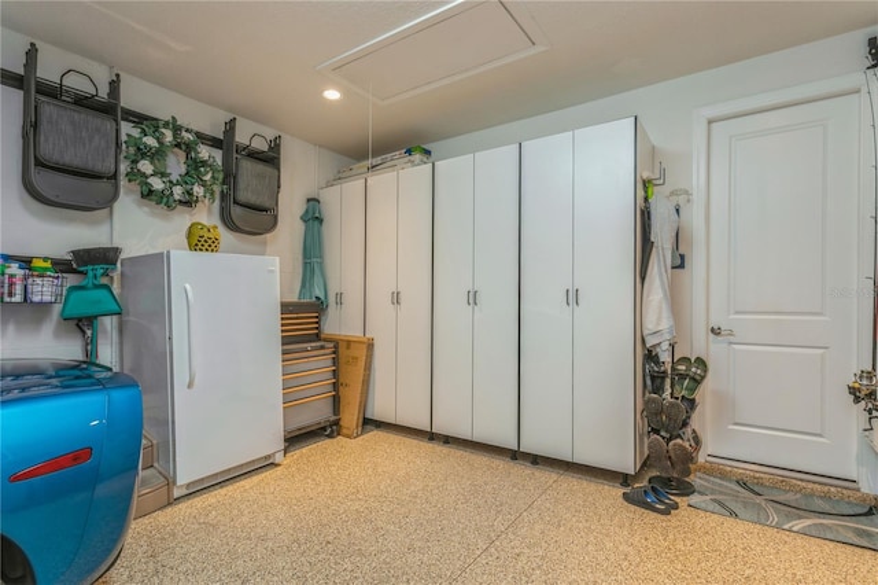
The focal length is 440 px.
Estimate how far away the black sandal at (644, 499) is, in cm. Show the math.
Edges: (622, 493), (671, 510)
True size ≈ 29.0 cm
Size in pixels = √((671 − 622)² + (510 − 493)²) = 52 px
Distance = focal length × true size ÷ size in pixels = 440 × 29.0 ÷ 52 = 245.4 cm
